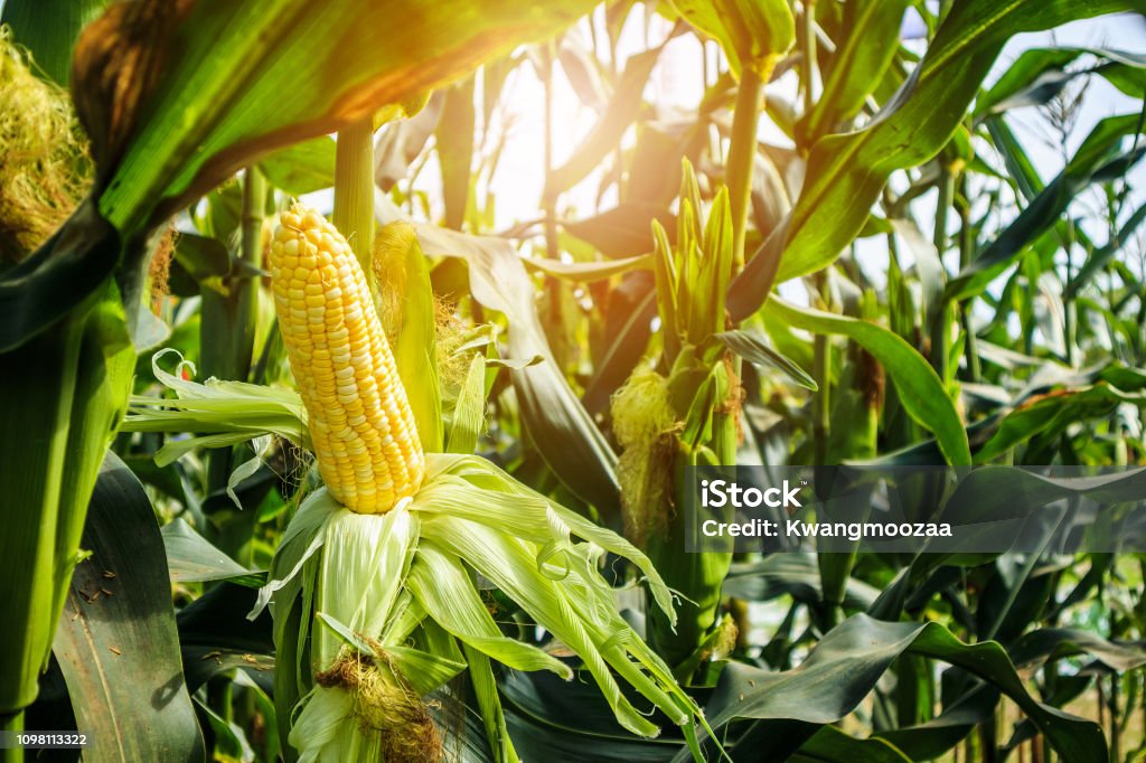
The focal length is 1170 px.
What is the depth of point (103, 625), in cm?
56.9
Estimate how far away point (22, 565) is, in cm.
49.4
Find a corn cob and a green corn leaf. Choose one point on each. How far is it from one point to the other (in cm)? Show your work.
Corn cob: at (343, 367), depth ~ 53.7 cm
Green corn leaf: at (127, 632), depth ~ 57.4 cm
Difference across the image ~ 17.2 cm
Depth difference = 57.4 - 53.7 = 3.7 cm
Total distance = sqrt(difference across the image**2 + depth difference**2) = sqrt(17.2**2 + 3.7**2) = 17.6 cm
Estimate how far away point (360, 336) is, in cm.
53.8
